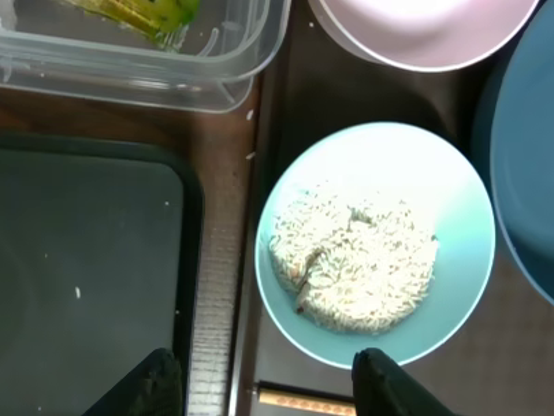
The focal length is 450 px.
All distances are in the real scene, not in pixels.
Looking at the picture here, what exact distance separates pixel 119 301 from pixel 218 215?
0.07 m

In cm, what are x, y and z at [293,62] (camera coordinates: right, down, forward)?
(0.8, -7.8, 24.0)

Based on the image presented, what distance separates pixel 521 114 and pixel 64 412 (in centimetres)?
31.3

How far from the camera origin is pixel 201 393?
0.25 m

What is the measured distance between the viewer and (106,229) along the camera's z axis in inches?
9.20

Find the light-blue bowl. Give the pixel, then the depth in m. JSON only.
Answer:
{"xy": [464, 193], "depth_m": 0.224}

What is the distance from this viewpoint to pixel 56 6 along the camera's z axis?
199 mm

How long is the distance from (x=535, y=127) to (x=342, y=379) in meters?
0.19

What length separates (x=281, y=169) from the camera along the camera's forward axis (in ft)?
0.81

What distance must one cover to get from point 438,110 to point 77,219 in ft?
0.69

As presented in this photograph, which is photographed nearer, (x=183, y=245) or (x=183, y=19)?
(x=183, y=19)

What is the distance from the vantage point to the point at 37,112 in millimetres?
220

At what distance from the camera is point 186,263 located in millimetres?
243

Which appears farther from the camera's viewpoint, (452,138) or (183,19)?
(452,138)

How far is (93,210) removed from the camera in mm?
231

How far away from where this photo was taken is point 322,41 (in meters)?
0.24

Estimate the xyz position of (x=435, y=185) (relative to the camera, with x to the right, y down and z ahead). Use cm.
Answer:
(8.3, -1.2, 23.5)

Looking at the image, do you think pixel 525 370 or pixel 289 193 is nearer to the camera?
pixel 289 193
